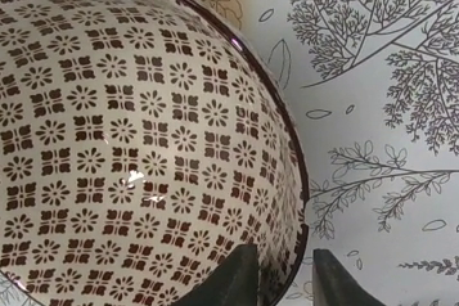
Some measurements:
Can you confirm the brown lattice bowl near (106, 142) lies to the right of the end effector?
No.
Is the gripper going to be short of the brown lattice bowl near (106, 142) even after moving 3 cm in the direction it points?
Yes.
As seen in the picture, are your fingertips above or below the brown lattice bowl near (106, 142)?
Below.
